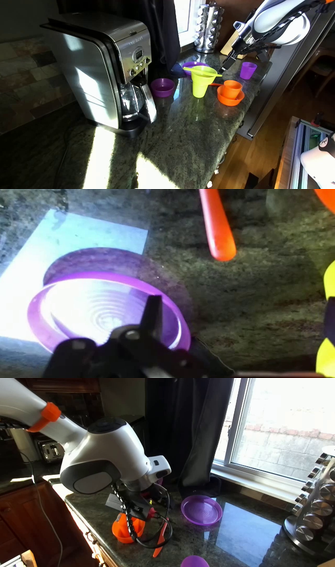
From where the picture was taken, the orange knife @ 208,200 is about 23cm away.
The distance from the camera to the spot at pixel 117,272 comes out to 31cm.
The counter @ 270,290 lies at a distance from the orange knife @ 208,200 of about 13cm.
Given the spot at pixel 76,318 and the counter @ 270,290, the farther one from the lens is the spot at pixel 76,318.
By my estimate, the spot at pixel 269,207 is 24cm from the camera.
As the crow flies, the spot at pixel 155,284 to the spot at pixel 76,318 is 12cm.
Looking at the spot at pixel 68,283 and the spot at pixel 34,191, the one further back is the spot at pixel 68,283.
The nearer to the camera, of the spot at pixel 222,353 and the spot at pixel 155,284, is the spot at pixel 155,284.
